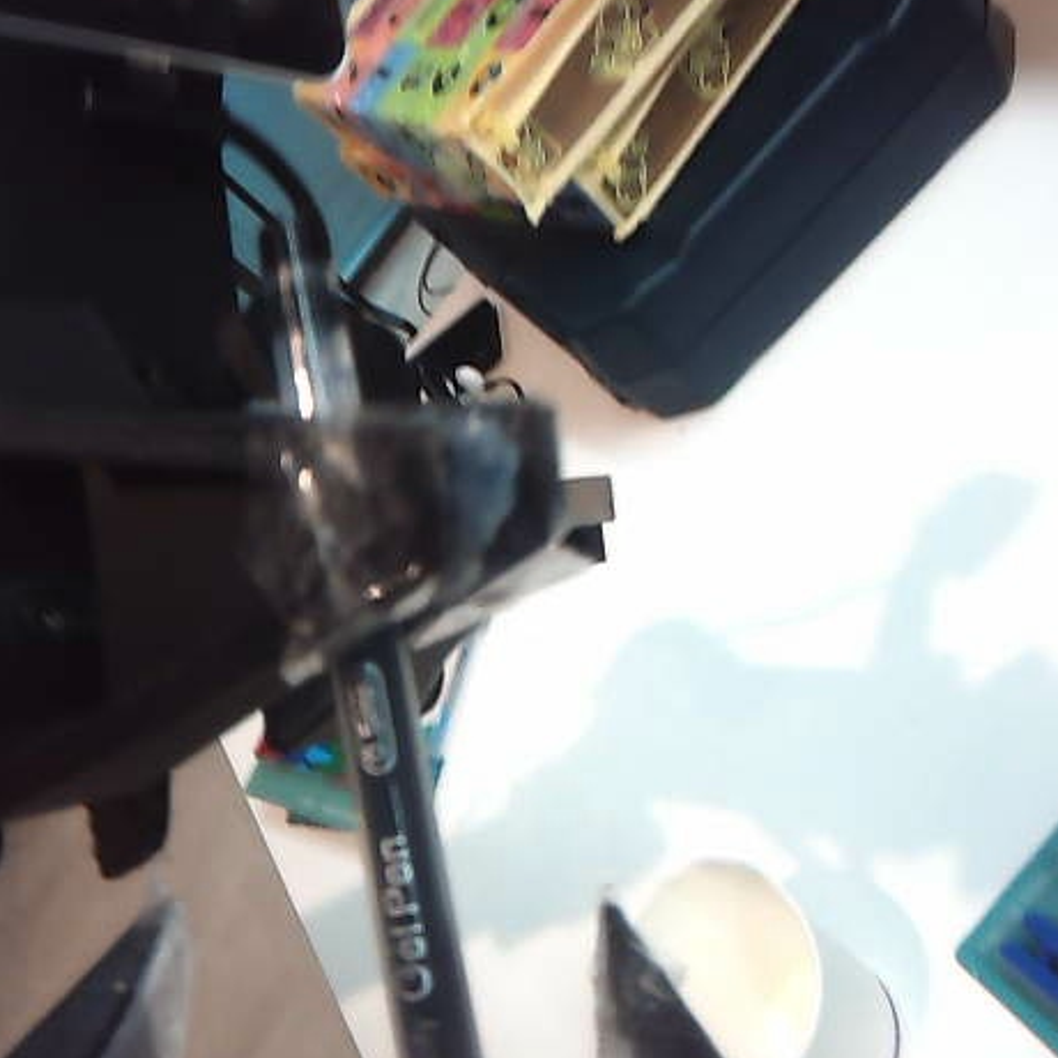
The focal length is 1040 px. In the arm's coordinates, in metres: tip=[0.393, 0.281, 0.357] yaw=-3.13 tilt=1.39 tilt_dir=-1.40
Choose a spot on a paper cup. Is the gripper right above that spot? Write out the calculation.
Paper cup: pixel (773, 987)
Where the gripper would land: below the image
Offset right in the image ≈ -0.088 m
Offset up in the image ≈ 0.096 m
Image right, in the arm's axes = (cos(yaw), sin(yaw)) = (cos(-3.13), sin(-3.13)) = (-1.000, -0.012)
Image up, in the arm's axes = (-sin(yaw), cos(yaw)) = (0.012, -1.000)
Move = offset right × image right + offset up × image up = -0.088 × (-1.000, -0.012) + 0.096 × (0.012, -1.000) = (0.089, -0.095) m
New position = tip + move = (0.393, 0.281) + (0.089, -0.095) = (0.482, 0.186) m
Length of the move = √(0.089² + (-0.095)²) = 0.130 m
Lined up (within 0.02 m)? 0.130 ≥ 0.02, so no
